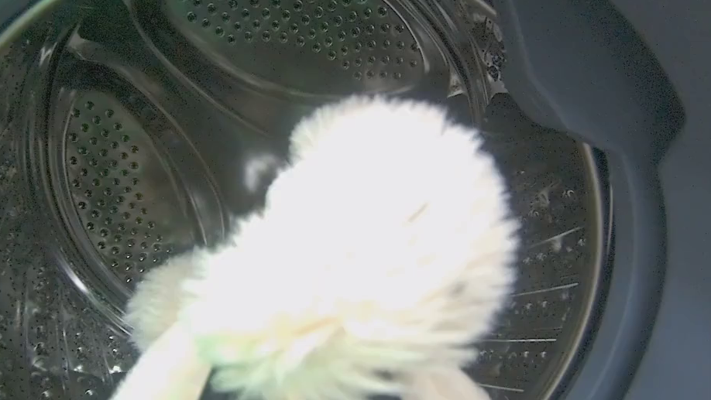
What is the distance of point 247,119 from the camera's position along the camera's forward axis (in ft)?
1.341

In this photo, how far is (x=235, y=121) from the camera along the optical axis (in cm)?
40.5

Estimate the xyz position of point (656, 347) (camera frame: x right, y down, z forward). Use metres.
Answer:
(0.112, 0.056, 0.153)

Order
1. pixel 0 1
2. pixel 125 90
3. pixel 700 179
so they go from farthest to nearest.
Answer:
pixel 125 90 > pixel 700 179 > pixel 0 1

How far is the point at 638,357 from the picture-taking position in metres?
0.160

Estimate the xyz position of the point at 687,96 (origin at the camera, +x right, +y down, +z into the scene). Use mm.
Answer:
(86, -27, 109)

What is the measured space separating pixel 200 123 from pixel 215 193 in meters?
0.079

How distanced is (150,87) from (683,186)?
1.388 feet

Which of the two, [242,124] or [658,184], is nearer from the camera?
[658,184]

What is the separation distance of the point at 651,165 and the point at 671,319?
57 millimetres

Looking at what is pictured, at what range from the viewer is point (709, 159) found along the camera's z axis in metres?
0.114

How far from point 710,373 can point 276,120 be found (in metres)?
0.381

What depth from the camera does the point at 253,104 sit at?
1.337 feet

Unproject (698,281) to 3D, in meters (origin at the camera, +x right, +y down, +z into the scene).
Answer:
(0.111, 0.027, 0.134)

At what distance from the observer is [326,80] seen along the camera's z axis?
0.421 m

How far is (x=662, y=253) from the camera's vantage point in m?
0.146

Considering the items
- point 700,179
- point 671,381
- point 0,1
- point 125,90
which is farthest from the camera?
point 125,90

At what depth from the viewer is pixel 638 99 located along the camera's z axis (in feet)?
0.403

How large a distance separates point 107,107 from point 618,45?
16.86 inches

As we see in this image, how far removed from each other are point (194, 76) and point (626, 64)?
0.380 metres

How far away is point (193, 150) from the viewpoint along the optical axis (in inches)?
15.70

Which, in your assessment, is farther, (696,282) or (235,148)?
(235,148)
